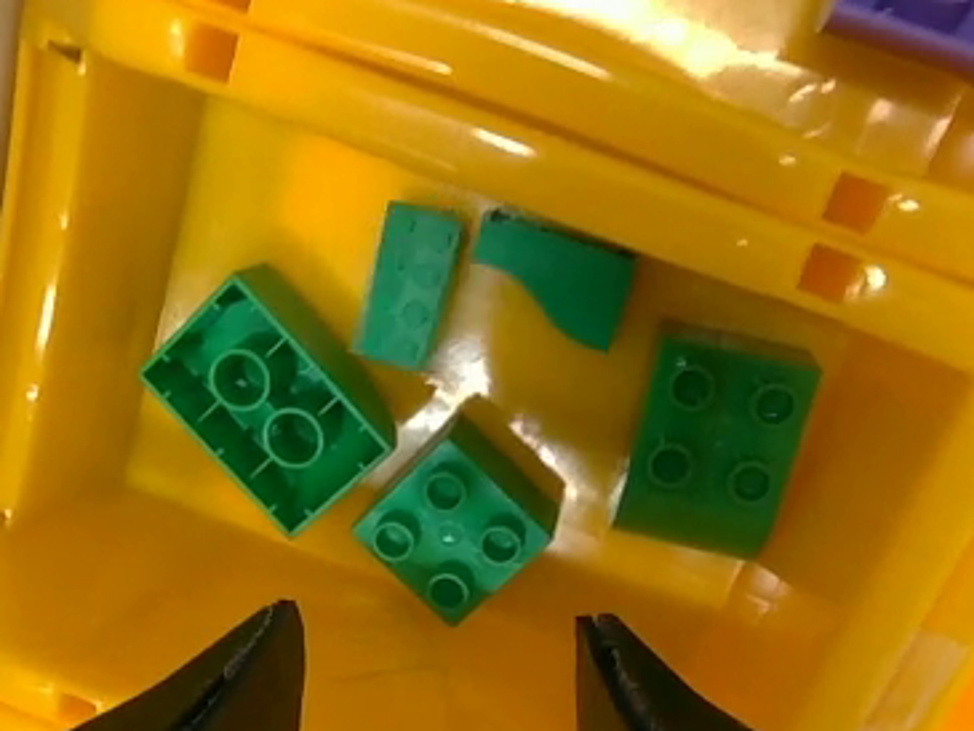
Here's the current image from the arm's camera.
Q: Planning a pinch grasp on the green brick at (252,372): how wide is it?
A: 4.8 cm
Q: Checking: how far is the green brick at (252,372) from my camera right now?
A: 22.1 cm
